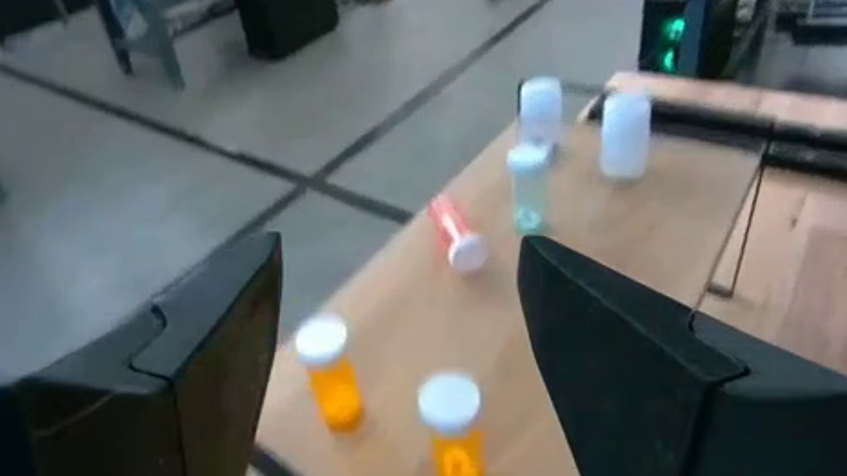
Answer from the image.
Query: A robot must reject the incorrect claim about distance to the camera. Which does it reject: the small orange bottle at (320,338) is nearer or the white bottle at (627,113) is nearer?
A: the white bottle is nearer
B: the small orange bottle is nearer
Result: A
Query: For a vector drawn from the white bottle at (627,113) to the small orange bottle at (320,338) in image coordinates, does its horizontal component point right or left?
A: left
B: right
Result: A
Query: Tap the white bottle at (627,113) on its left side, camera view. Does the white bottle at (627,113) end up closer or farther, relative to the small orange bottle at (320,338)?
A: farther
B: closer
Result: A
Query: If the two were slid sideways, each keeping its distance from the camera, until they overlapped in the picture, which of the small orange bottle at (320,338) or the white bottle at (627,113) would be on top?
A: the white bottle
B: the small orange bottle
Result: B
